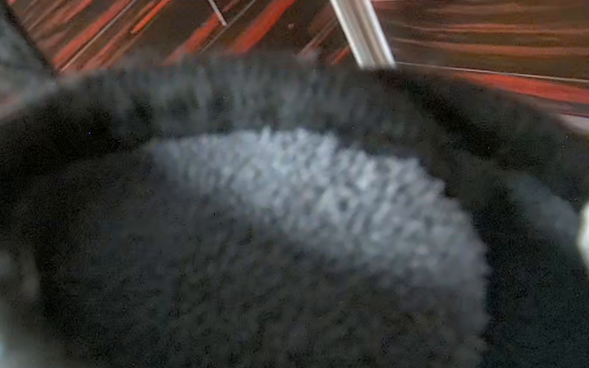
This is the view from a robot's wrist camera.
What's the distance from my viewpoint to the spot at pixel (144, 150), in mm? About 63 millimetres from the camera.
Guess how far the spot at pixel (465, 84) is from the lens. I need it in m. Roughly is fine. Its depth is about 0.08 metres.
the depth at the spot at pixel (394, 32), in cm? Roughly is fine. Its depth is about 84 centimetres.
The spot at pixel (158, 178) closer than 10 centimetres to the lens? Yes.
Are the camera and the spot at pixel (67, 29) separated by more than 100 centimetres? No.
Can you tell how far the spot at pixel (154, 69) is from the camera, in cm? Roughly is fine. It's about 6 centimetres away.
